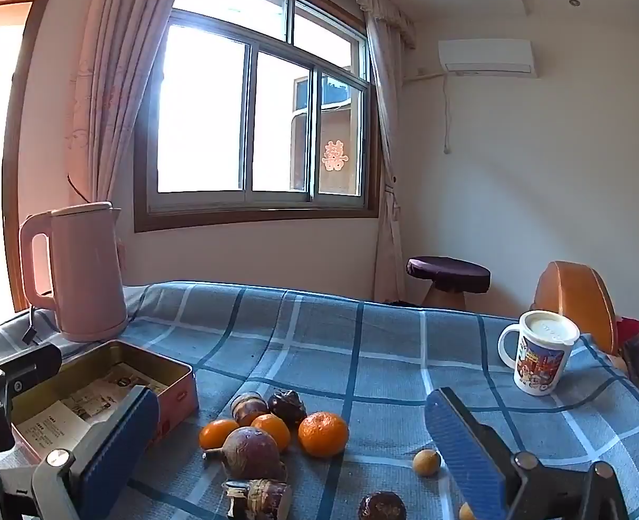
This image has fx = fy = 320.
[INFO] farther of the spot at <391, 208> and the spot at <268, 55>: spot at <391, 208>
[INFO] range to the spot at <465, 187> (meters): 2.35
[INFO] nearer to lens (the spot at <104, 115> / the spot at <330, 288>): spot at <104, 115>
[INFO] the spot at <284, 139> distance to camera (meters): 1.85
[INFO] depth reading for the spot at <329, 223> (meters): 2.09
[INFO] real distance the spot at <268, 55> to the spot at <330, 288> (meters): 1.57
